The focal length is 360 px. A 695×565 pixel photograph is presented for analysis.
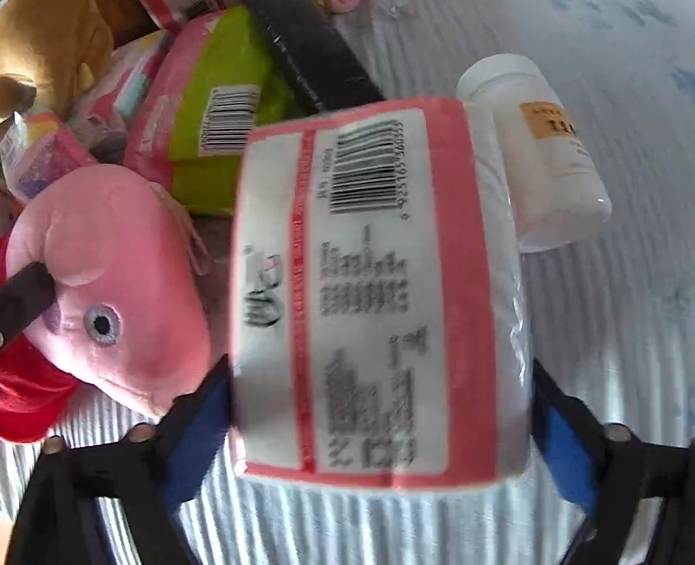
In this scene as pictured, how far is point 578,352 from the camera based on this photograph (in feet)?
0.413

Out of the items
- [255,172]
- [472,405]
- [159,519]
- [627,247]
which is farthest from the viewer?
[627,247]

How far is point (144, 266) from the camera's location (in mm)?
114

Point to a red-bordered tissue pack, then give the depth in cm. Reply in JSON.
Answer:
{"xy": [371, 287], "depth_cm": 8.9}

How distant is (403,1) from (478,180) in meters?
0.206

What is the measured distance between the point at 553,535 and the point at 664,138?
22.8 cm

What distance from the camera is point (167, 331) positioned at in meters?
0.122

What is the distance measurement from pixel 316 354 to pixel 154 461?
0.050 meters

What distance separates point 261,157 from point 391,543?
0.159 metres

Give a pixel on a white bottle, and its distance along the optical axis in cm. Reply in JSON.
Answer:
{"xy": [544, 149], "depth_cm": 10.1}

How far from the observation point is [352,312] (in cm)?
9.0

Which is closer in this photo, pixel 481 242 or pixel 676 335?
pixel 481 242

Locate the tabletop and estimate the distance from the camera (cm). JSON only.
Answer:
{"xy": [665, 275], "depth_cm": 12.3}

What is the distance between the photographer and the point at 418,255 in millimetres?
88

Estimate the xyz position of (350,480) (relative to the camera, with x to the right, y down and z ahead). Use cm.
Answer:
(0.0, 5.2, 8.3)

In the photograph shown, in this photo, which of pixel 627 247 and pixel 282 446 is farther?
pixel 627 247

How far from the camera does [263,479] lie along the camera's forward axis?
0.291 feet

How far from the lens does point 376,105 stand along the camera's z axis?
0.335 ft

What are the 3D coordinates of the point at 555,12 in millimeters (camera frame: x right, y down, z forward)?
(154, -204, 175)

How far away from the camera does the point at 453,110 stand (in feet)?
0.313
